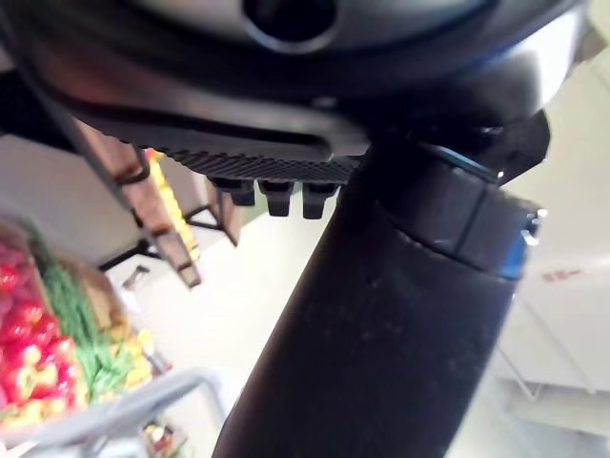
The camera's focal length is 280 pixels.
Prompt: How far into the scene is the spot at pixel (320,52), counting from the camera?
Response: 3.9 centimeters

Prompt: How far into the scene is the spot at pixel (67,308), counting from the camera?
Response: 96.6 centimeters

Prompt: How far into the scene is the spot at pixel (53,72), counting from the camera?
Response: 4.1 centimeters

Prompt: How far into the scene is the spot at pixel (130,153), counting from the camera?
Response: 49.0 centimeters

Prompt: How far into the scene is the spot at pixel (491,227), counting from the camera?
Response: 4.9 centimeters

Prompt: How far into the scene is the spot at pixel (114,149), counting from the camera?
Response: 46.9 centimeters

